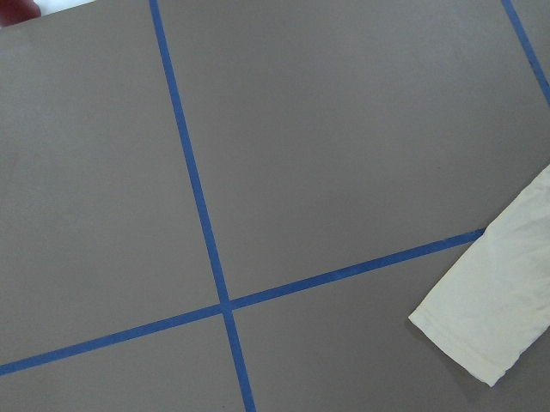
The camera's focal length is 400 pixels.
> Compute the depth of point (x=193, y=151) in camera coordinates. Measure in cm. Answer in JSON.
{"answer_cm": 44.3}
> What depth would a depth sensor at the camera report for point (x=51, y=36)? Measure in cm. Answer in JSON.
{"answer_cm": 47.7}
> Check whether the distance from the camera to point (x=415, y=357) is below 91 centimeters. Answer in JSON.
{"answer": true}
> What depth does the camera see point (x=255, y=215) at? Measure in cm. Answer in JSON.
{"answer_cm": 42.7}
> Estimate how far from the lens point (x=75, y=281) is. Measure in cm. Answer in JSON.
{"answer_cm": 42.0}
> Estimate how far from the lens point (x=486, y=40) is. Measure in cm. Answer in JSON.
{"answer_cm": 45.5}
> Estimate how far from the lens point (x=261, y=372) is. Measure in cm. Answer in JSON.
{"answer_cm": 39.6}
